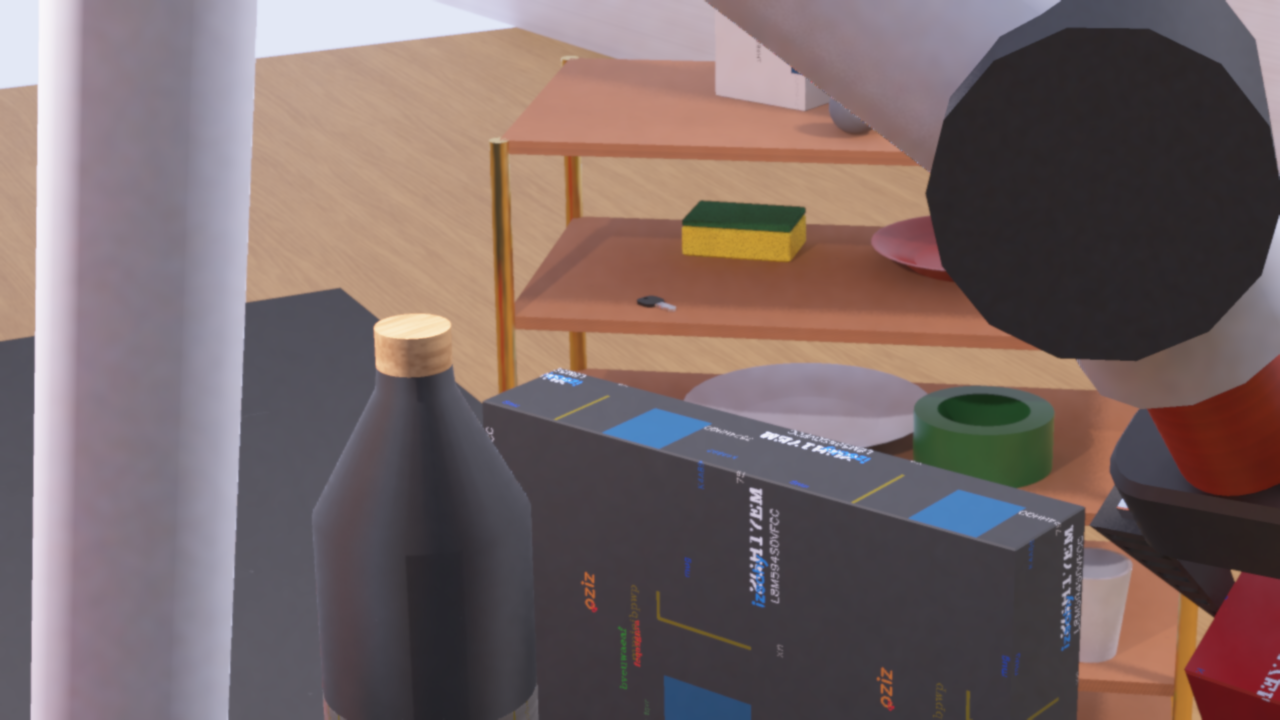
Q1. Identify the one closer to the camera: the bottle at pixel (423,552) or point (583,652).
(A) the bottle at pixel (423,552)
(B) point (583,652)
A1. A

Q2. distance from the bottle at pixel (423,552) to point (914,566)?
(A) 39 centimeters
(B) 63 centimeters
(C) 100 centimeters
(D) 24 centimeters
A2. D

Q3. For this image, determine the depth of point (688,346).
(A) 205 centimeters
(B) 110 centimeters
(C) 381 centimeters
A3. C

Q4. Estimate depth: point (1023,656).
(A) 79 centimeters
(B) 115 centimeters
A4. B

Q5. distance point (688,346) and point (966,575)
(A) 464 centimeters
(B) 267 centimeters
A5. B

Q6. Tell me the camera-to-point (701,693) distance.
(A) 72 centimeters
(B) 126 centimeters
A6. B

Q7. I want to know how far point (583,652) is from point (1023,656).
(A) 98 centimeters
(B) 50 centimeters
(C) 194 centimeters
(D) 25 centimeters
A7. D

